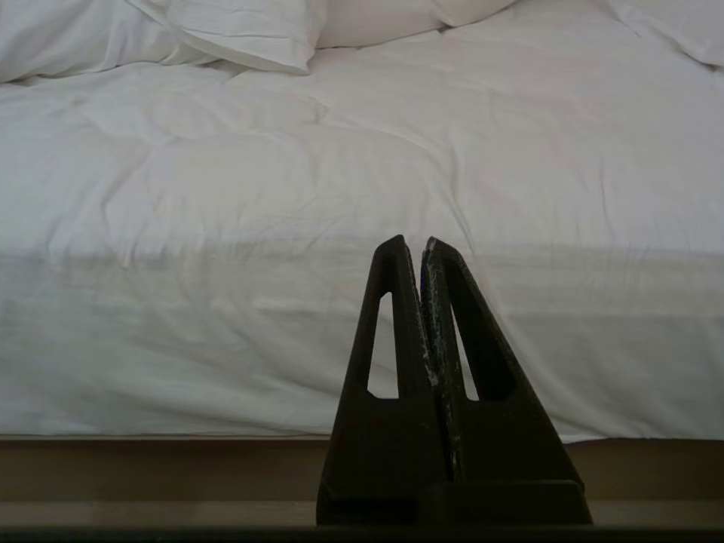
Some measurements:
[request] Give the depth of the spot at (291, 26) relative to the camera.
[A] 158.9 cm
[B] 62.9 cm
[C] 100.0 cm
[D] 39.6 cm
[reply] B
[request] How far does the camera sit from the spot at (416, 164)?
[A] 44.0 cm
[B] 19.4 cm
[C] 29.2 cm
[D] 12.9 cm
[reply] A
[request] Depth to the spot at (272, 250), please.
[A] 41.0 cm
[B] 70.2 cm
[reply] A
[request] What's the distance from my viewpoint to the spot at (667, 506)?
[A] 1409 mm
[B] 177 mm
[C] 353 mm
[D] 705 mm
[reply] D
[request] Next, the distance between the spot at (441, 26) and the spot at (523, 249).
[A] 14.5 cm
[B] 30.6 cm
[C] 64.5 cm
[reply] C
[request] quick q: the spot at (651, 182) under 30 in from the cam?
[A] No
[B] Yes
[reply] B
